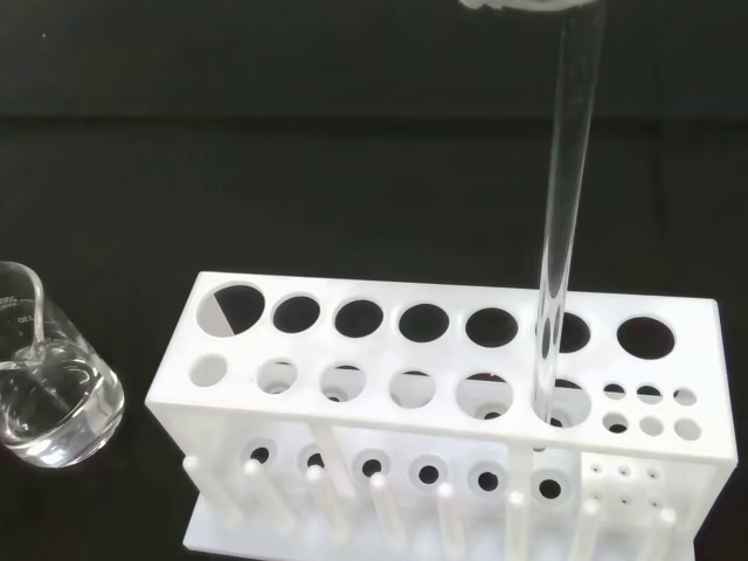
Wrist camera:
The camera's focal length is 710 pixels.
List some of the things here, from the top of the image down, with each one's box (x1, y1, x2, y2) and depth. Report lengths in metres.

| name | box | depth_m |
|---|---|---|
| glass beaker | [0, 262, 124, 468] | 0.362 |
| white test tube rack | [147, 272, 737, 561] | 0.285 |

